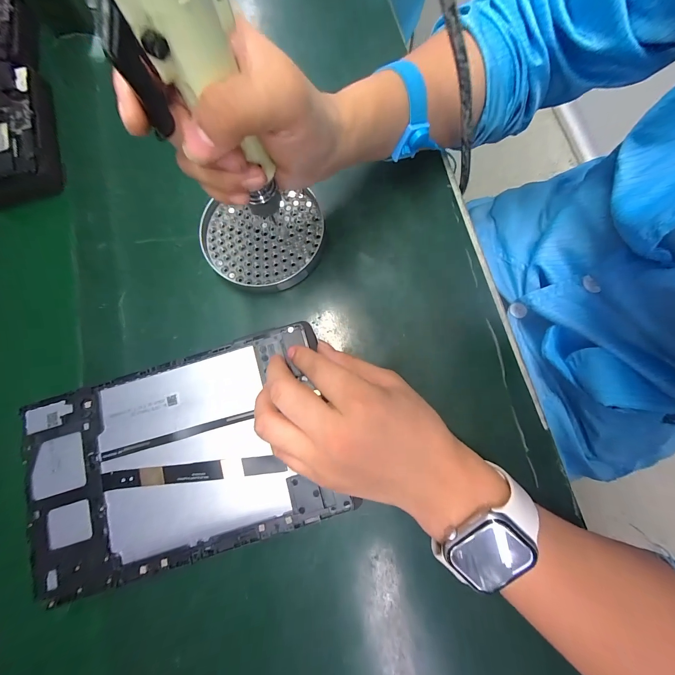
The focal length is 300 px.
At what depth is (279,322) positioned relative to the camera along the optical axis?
0.283m

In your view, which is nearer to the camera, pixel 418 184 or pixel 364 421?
pixel 364 421

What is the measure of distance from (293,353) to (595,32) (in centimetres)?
31.4

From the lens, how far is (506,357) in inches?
10.35

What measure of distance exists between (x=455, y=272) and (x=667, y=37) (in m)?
0.195

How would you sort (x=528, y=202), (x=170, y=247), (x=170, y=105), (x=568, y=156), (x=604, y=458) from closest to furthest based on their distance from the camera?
(x=170, y=105), (x=170, y=247), (x=604, y=458), (x=528, y=202), (x=568, y=156)

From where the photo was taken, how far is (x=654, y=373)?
26.5cm

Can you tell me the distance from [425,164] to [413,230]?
66mm

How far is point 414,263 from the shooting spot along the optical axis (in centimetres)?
28.9

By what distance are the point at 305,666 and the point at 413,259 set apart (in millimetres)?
599

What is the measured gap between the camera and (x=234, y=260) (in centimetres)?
28.3

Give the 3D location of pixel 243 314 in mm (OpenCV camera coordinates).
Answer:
(-90, -22, 287)

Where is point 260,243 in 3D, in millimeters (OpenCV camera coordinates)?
(-74, -90, 285)

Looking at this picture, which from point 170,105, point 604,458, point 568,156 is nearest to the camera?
point 170,105

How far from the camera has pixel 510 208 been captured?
41.9 cm

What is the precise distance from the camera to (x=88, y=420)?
0.787ft

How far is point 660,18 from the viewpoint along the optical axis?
0.192 m

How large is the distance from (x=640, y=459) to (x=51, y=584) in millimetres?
585

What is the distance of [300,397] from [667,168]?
28.1cm

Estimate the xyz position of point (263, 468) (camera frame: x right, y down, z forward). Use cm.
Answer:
(-5.7, 10.1, 22.8)

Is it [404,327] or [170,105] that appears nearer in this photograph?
[170,105]

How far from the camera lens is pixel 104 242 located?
0.297 meters
